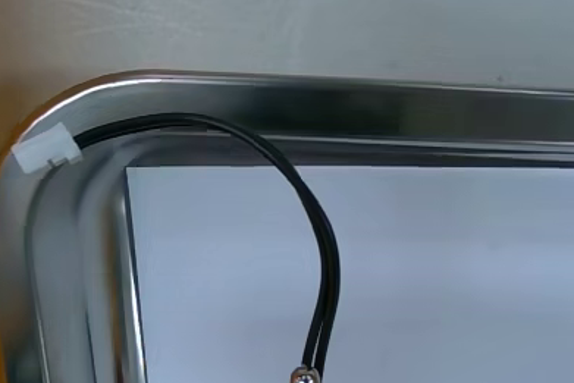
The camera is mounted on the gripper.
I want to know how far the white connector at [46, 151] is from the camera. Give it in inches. 4.6 in.
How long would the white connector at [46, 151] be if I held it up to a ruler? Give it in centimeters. 1.2 cm.
